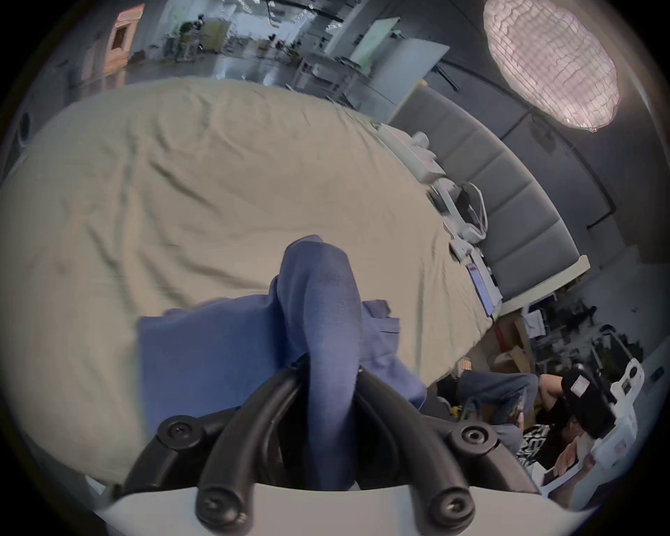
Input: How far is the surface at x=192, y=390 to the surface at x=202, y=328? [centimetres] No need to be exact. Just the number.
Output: 5
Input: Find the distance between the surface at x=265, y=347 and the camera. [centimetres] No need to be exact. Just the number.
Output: 15
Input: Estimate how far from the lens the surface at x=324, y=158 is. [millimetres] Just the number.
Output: 380
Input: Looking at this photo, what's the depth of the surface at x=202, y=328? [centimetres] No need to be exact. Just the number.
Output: 14
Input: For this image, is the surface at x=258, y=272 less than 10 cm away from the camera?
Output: nope
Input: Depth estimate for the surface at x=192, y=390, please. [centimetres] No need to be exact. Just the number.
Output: 11
